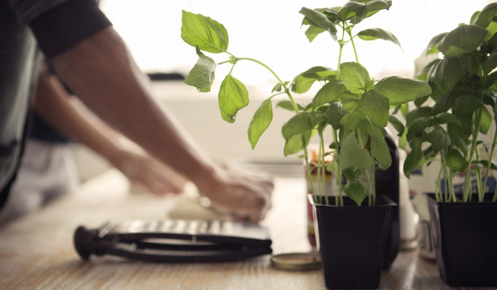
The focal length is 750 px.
Please estimate how far the round metal lid at column 296, row 261 lies from the dark plastic pot rim at column 333, row 205. In centimetres, please. Digits only.
Answer:
14.2
Estimate depth: the round metal lid. In centimetres, please. Digits only.
Answer:
97.9
which of the spot at column 50, row 8 and the dark plastic pot rim at column 333, row 205 does the camera see from farther away
Answer:
spot at column 50, row 8
Depth estimate for the spot at column 353, row 218, please. In centimetres, please. Digits only.
Answer:
85.1
Distance of the spot at column 183, row 166 relative to the spot at column 353, row 218? In centimetres, please. Digits only.
Answer:
36.8
Give an estimate of the distance between the spot at column 50, row 8 and the spot at column 207, row 185. In centimetres, please. Digits only.
Answer:
35.3
Compute the depth of the spot at column 207, row 185 in camera coordinates. In centimetres, please. Digits only.
Answer:
115.6
Find the depth of the spot at column 183, row 166. In centimetres, please. Digits only.
Answer:
114.2
